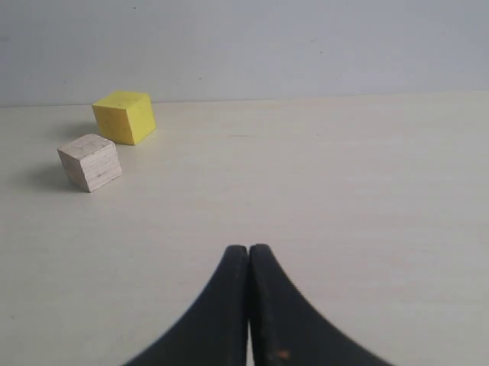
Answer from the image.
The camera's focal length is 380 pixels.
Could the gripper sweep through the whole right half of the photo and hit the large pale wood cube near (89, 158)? no
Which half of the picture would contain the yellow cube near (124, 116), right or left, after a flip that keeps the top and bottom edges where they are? right
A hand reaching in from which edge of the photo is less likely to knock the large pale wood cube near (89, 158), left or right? right
